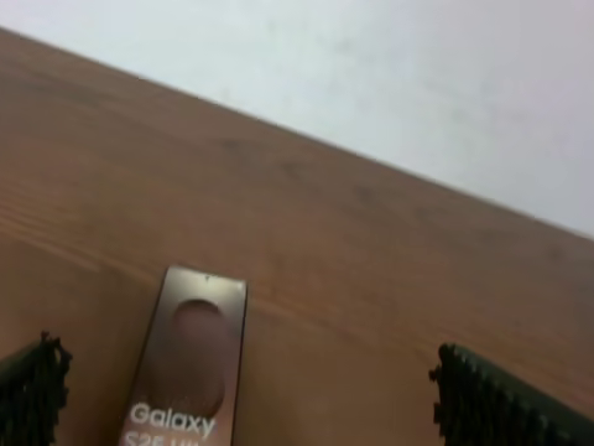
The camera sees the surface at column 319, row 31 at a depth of 0.52 metres.
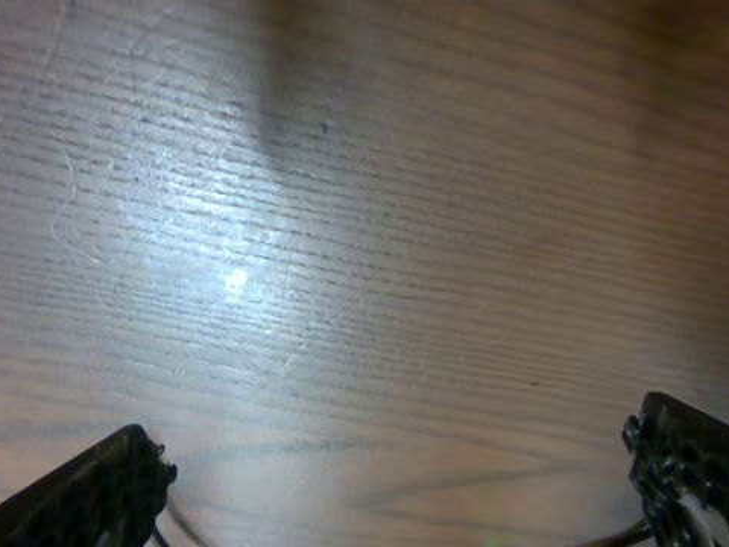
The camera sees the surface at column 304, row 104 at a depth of 0.13 metres.
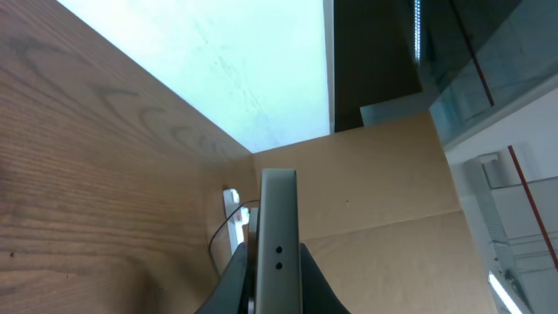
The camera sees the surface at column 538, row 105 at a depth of 1.58 metres.
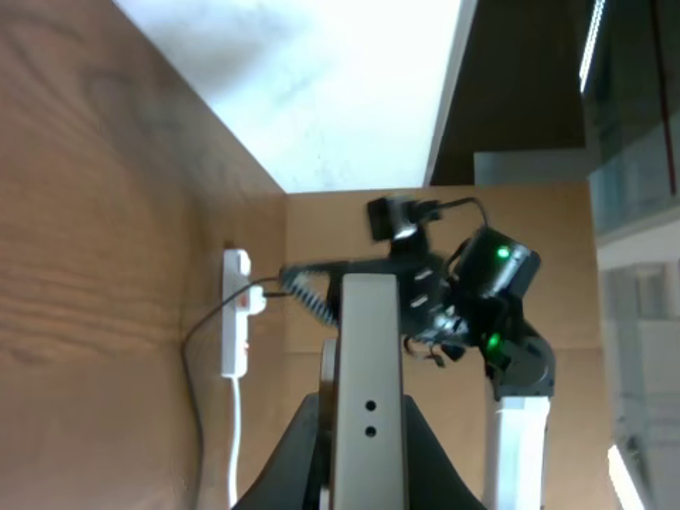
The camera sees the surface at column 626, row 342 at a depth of 3.14 metres.
